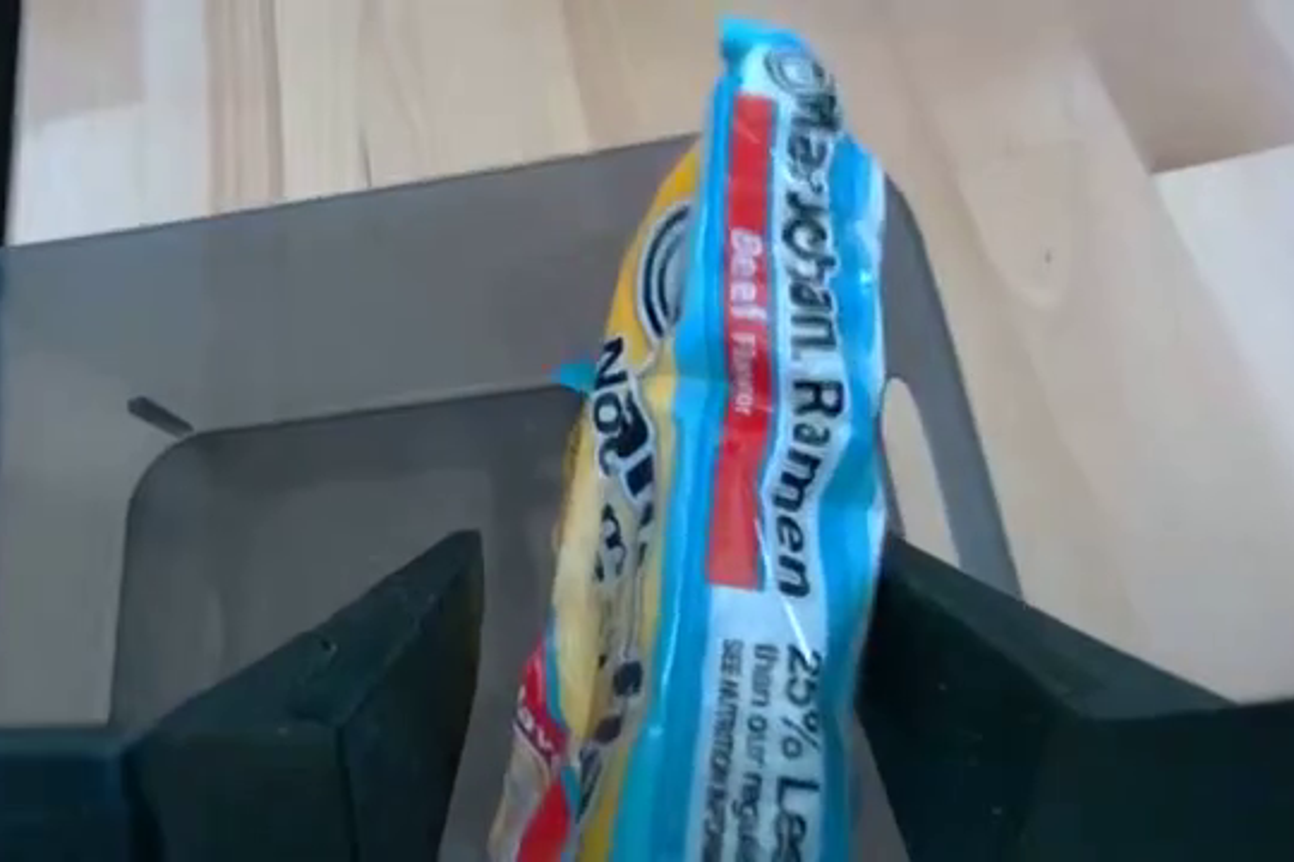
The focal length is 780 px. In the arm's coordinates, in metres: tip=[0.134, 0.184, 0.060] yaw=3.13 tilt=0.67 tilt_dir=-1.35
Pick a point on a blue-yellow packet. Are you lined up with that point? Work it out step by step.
Blue-yellow packet: pixel (736, 410)
Spot straight below the gripper: (651, 565)
Offset right in the image ≈ 0.012 m
Offset up in the image ≈ 0.012 m
Image right, in the arm's axes = (cos(yaw), sin(yaw)) = (cos(3.13), sin(3.13)) = (-1.000, 0.012)
Image up, in the arm's axes = (-sin(yaw), cos(yaw)) = (-0.012, -1.000)
Move = offset right × image right + offset up × image up = 0.012 × (-1.000, 0.012) + 0.012 × (-0.012, -1.000) = (-0.012, -0.012) m
Goal = tip + move = (0.134, 0.184) + (-0.012, -0.012) = (0.122, 0.172) m
Length of the move = √((-0.012)² + (-0.012)²) = 0.017 m
Lined up (within 0.02 m)? 0.017 < 0.02, so yes
